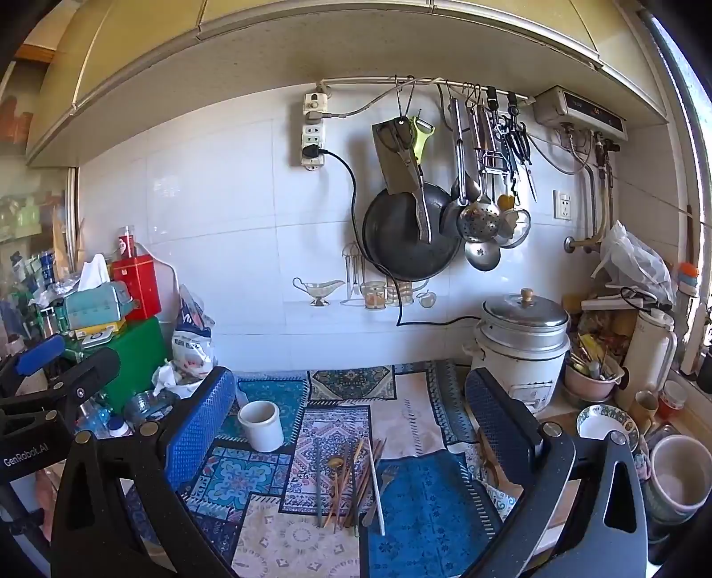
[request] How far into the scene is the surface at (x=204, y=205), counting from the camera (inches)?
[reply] 25.8 inches
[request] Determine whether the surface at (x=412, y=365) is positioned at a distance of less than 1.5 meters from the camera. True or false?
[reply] true
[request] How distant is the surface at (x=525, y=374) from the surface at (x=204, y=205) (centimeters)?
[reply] 89.8 centimeters
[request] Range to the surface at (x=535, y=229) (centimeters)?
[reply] 64.2 centimeters
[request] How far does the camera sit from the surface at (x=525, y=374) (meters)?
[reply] 0.481 meters
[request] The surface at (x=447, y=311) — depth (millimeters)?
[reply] 715 millimeters
